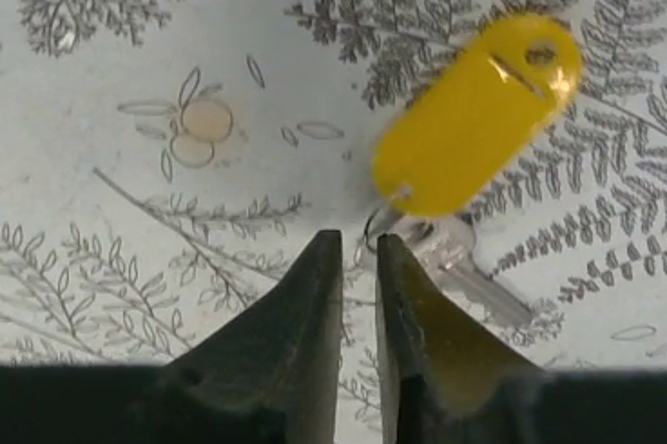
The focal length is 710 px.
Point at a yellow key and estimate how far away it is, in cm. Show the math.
Pixel: (473, 136)
Endpoints: (390, 205), (564, 26)
Size in the image = √((564 − 390)² + (205 − 26)²) = 250 px
Real size ≈ 5.0 cm
Distance = focal length × real size / size in the image = 710 × 5.0 / 250 = 14.2 cm
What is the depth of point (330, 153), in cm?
14.4
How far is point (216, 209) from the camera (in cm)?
14.8
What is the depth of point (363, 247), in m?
0.160
